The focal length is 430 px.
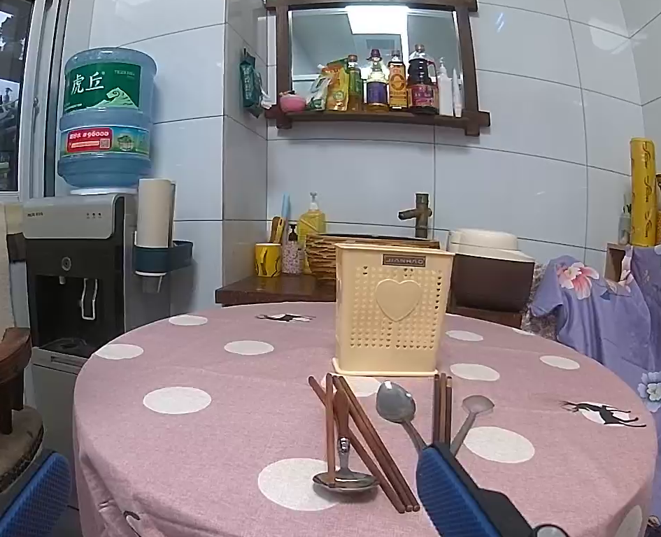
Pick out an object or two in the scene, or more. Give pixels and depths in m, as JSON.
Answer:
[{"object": "small steel spoon", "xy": [473, 412], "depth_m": 0.410}]

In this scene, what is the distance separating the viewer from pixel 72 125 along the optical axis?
90.5cm

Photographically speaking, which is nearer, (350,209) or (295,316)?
(295,316)

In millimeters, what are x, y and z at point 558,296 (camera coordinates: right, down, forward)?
(560, 49, 937)

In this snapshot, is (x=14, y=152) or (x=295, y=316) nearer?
(x=295, y=316)

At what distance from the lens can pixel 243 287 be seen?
1126mm

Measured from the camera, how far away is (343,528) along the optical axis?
22.8 cm

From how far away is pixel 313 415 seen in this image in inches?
15.43

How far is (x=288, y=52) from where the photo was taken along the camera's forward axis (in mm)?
1434

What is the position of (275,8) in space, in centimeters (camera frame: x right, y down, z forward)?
(-15.3, -99.9, 141.5)

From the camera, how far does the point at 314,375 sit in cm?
50.1

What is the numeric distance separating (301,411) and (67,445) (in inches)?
37.16

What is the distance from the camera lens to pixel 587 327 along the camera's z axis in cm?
90.1

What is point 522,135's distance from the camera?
1371mm

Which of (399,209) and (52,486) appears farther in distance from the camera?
(399,209)

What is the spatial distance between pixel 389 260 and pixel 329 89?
1.06m

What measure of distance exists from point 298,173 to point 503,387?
116.3cm

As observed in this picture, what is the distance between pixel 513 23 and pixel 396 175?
79.3 cm
